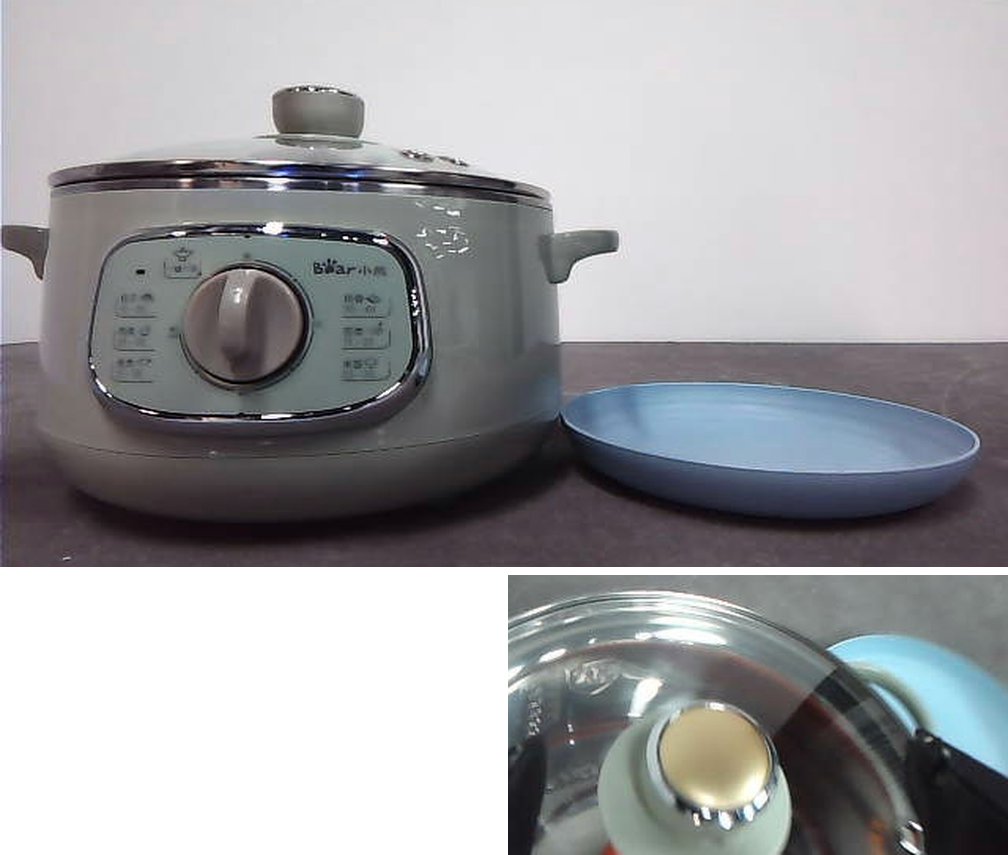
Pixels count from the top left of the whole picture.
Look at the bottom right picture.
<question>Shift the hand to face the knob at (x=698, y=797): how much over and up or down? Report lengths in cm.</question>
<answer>Left: 0.9 centimetres, down: 5.9 centimetres</answer>
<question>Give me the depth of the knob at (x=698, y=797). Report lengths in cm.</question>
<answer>21.7 centimetres</answer>
